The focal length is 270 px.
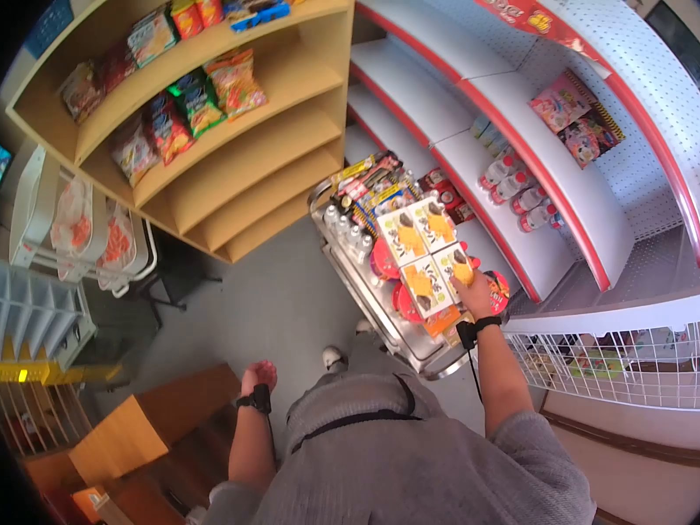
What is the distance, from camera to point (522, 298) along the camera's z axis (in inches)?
41.70

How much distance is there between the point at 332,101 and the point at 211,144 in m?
0.491

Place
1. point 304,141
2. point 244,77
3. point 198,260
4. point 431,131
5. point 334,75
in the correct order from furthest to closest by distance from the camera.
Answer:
point 198,260, point 304,141, point 431,131, point 334,75, point 244,77

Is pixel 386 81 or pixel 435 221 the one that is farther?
pixel 386 81

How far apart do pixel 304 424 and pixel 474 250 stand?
37.65 inches

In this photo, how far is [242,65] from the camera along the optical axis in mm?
608

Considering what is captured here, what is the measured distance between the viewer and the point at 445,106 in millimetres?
912

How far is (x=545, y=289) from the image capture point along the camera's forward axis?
2.571ft

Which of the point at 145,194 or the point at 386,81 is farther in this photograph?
the point at 386,81

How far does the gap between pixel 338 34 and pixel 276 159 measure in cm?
58.7

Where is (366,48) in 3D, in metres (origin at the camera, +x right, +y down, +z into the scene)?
(0.050, -0.983, 0.951)

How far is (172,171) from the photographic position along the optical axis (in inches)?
27.36

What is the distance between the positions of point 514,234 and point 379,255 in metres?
0.488

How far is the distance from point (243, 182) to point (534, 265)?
3.930 feet

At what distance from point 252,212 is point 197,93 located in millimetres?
689

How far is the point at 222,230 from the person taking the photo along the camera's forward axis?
4.069 feet

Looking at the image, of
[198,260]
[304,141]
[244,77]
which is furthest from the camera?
[198,260]

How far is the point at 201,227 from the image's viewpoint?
3.700 ft

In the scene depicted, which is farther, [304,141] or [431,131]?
[304,141]

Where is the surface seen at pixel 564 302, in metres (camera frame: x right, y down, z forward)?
(0.800, 0.158, 0.768)

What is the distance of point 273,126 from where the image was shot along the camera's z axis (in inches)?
37.77

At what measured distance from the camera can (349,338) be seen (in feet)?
4.948

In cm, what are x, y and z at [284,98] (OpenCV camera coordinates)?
(-23.3, -54.6, 76.5)
